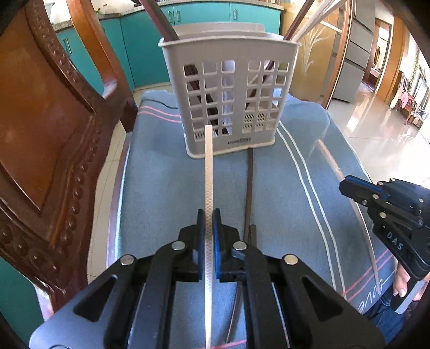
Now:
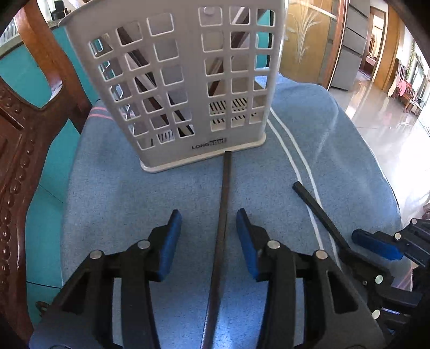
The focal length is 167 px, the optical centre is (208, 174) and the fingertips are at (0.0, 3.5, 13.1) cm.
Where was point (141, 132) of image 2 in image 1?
[198, 128]
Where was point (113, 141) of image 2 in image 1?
[162, 132]
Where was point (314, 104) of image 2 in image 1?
[310, 118]
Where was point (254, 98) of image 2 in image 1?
[271, 114]
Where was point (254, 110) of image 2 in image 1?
[269, 121]
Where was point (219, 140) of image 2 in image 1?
[246, 139]
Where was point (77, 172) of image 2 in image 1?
[133, 154]
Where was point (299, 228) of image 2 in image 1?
[301, 208]
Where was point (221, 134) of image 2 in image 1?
[247, 135]
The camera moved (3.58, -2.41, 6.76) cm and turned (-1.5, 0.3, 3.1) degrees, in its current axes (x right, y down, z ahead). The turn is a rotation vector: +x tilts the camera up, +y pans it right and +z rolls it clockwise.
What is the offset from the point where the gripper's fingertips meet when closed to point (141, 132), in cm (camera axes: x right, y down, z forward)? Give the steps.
Match in image 1: (198, 128)
Lens distortion: too large to triangulate
Depth ≈ 11.5 cm
Right of the camera ≈ -5.0 cm
Down from the camera ≈ -3.1 cm
Offset = (right, down, depth) - fingertips = (-5.0, -3.1, 11.5) - (0.0, 3.5, 13.1) = (-5.0, -6.6, -1.6) cm
Is that point where the fingertips would close? no
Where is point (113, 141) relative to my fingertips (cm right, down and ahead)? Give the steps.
Match in image 1: (162, 132)
Lens distortion: too large to triangulate
Depth ≈ 16.8 cm
Right of the camera ≈ -11.1 cm
Down from the camera ≈ -3.9 cm
Offset = (right, down, depth) - fingertips = (-11.1, -3.9, 16.8) - (0.0, 3.5, 13.1) = (-11.1, -7.4, 3.7) cm
Is that point where the fingertips would close? no
